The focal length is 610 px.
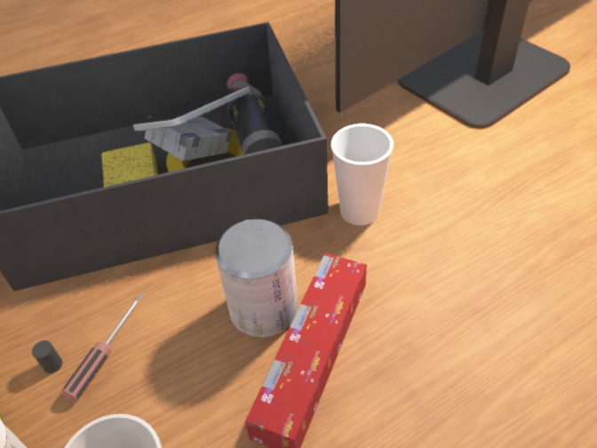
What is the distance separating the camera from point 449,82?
89.8cm

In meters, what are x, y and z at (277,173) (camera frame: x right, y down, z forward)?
(-0.023, -0.056, 0.676)

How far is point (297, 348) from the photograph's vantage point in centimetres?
58.1

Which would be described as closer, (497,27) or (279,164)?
(279,164)

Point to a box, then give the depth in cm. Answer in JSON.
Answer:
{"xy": [191, 139], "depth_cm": 72.1}

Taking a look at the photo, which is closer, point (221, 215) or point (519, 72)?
point (221, 215)

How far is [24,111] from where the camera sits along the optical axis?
0.816 metres

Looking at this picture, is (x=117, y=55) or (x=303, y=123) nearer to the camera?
(x=303, y=123)

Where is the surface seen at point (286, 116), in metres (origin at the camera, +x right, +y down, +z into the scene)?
(-0.017, -0.149, 0.848)

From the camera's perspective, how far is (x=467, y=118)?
0.840 m

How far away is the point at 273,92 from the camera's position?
2.980 ft

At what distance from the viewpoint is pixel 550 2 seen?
105.1cm

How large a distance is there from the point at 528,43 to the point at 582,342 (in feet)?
1.741

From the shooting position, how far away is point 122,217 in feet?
2.158

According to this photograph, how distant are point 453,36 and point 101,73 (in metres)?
0.470

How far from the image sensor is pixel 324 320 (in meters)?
0.600

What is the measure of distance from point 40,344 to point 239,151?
1.115ft

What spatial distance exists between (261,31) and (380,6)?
8.34 inches
